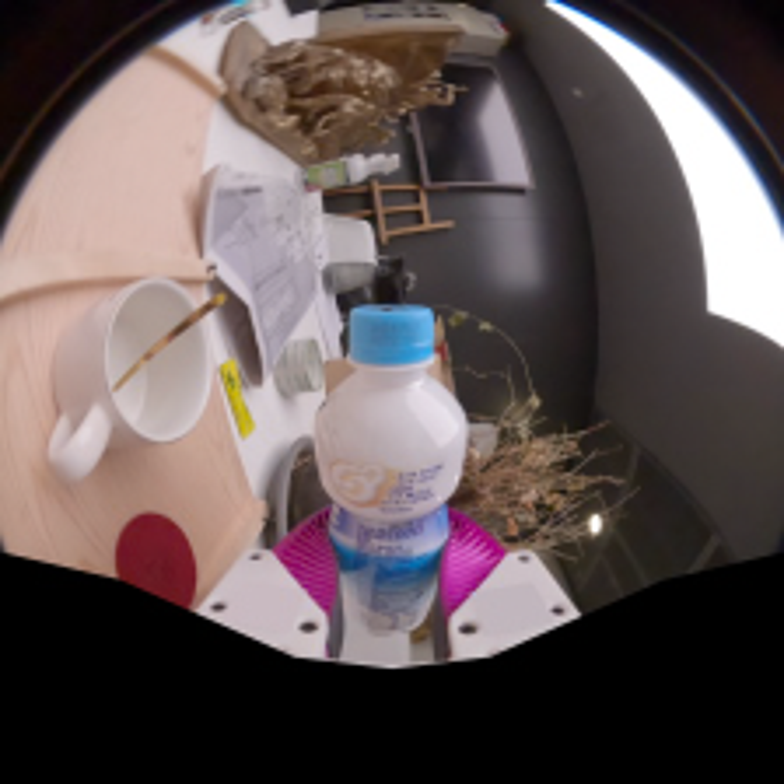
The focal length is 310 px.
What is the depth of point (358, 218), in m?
2.051
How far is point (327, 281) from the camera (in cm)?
74.9
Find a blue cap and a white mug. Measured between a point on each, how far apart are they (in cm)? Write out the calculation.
Blue cap: pixel (376, 334), depth ≈ 8.2 cm
White mug: pixel (166, 397), depth ≈ 15.0 cm
Offset across the image ≈ 13.8 cm
Depth offset = 15.0 - 8.2 = 6.8 cm
Distance = sqrt(offset across the image^2 + depth offset^2) = sqrt(13.8^2 + 6.8^2) = 15.4 cm
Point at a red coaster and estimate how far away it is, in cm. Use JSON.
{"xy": [162, 554], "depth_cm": 15.1}
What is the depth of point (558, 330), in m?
2.353
